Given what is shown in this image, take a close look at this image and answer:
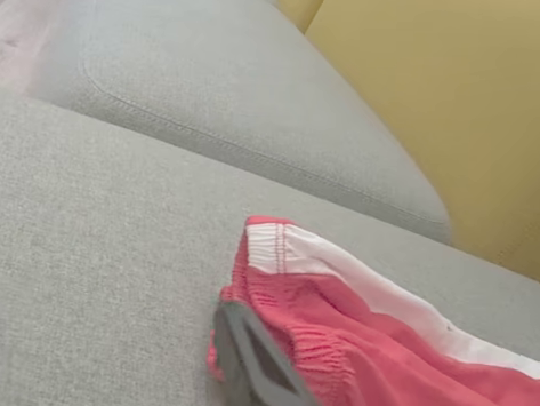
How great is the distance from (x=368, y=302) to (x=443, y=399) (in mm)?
53

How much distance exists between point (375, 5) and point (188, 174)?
1129 millimetres

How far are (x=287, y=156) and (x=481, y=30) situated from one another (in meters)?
0.508

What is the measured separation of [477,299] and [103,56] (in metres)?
0.483

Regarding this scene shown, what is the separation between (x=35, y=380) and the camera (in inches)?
7.92

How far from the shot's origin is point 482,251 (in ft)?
2.807

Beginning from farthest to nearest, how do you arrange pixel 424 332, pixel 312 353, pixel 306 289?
pixel 424 332 → pixel 306 289 → pixel 312 353

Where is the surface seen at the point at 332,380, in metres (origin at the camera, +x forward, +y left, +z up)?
(0.238, -0.025, -0.072)

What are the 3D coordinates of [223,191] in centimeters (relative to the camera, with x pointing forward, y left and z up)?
(43.5, 3.5, 0.9)

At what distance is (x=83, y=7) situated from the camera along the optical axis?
0.899 meters

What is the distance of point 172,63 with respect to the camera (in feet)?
2.374

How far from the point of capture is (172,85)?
68.2 centimetres

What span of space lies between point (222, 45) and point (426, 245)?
1.583ft

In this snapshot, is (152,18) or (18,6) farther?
(18,6)

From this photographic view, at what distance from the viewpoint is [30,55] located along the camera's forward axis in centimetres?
151.8

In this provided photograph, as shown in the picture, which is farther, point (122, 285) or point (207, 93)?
point (207, 93)

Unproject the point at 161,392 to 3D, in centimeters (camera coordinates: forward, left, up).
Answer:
(23.2, 4.4, -8.1)

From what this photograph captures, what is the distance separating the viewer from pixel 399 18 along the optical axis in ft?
4.300

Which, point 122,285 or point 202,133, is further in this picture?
point 202,133

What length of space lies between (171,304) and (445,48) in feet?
3.131

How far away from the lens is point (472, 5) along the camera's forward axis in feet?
3.648

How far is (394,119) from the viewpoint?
3.791 feet

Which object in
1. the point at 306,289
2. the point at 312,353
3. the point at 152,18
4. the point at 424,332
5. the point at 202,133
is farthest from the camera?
the point at 152,18
